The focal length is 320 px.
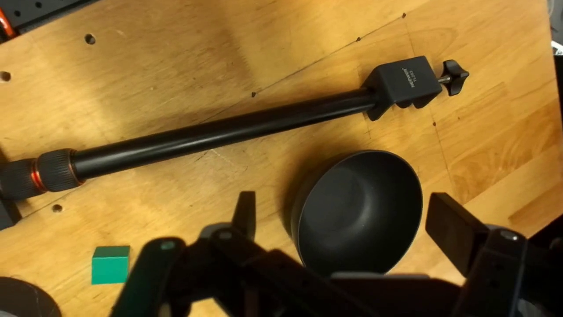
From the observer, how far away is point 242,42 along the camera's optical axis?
34.7 centimetres

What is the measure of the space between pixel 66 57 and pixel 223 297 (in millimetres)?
298

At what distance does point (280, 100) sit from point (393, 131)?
0.17m

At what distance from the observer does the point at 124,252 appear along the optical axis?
0.35 m

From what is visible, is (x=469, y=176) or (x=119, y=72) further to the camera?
(x=469, y=176)

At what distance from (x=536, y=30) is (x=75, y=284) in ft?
2.26

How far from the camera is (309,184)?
13.77 inches

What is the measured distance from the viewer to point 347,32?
0.38m

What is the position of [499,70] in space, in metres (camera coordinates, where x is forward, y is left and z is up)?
(0.464, -0.310, 0.129)

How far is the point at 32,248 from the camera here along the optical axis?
0.33 m

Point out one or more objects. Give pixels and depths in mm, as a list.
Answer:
- green block [110,265]: 338 mm
- clamp [224,131]: 325 mm

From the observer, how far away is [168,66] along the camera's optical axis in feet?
1.08

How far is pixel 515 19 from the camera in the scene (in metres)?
0.45

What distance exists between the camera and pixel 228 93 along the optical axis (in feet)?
1.17

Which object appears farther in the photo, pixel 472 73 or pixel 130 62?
pixel 472 73

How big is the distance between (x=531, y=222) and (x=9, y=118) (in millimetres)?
759

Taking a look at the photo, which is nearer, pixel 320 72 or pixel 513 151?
pixel 320 72

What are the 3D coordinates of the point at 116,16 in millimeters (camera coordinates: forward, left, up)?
(306, 158, 137)
